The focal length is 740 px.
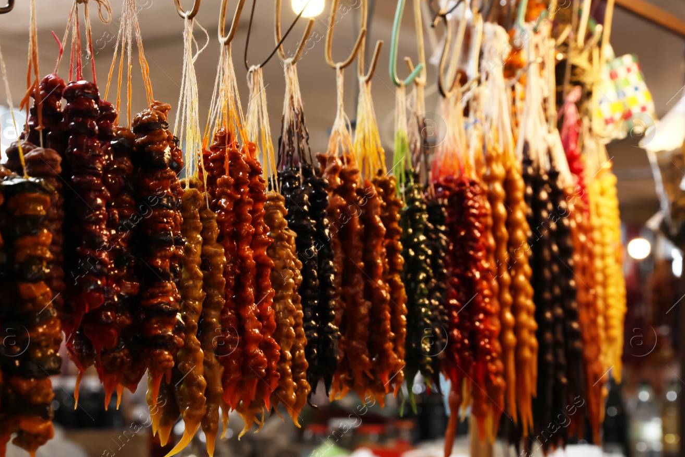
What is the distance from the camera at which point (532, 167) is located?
1426 millimetres

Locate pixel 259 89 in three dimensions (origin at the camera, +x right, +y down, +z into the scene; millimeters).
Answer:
(-120, -203, 1080)

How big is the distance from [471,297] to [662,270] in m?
2.28

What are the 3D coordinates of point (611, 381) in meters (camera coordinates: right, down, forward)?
(1.40, 0.79, 3.88)

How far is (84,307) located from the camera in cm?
74

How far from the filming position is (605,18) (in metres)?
1.91

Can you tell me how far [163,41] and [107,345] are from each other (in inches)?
21.4

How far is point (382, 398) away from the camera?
1.13 meters

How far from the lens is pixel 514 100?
5.70 ft

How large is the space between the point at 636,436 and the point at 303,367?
4.02 metres

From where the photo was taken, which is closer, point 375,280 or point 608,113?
point 375,280

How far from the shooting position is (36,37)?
0.81 metres

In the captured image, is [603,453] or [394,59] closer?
[394,59]

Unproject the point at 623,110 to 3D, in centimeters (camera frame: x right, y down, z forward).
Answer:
(79, -33, 211)

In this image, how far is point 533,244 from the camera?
1.39 metres

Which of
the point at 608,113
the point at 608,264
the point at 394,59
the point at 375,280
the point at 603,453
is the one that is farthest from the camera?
the point at 603,453

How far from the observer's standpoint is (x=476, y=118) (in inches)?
61.2

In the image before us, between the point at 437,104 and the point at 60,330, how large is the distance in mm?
1445

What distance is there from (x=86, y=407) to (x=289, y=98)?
3.01 m

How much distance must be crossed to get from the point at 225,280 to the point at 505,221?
24.5 inches

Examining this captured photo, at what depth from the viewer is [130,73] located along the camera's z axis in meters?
0.96

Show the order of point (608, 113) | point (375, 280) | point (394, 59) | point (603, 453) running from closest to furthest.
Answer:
point (375, 280) → point (394, 59) → point (608, 113) → point (603, 453)

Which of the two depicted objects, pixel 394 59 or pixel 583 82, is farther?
pixel 583 82
